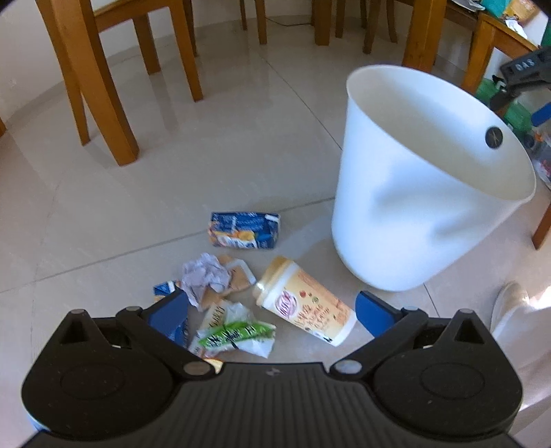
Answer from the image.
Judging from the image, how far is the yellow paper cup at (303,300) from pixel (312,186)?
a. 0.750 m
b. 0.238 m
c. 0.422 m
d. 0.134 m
b
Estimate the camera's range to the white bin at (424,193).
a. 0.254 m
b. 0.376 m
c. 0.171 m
c
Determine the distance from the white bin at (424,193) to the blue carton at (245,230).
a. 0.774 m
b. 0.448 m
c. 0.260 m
c
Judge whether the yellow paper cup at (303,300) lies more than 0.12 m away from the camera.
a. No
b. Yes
b
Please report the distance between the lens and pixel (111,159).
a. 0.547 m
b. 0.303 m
a
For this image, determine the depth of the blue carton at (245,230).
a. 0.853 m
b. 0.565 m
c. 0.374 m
c
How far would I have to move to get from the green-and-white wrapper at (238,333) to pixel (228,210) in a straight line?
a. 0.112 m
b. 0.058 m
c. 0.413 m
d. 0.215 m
d
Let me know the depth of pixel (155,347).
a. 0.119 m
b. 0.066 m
b
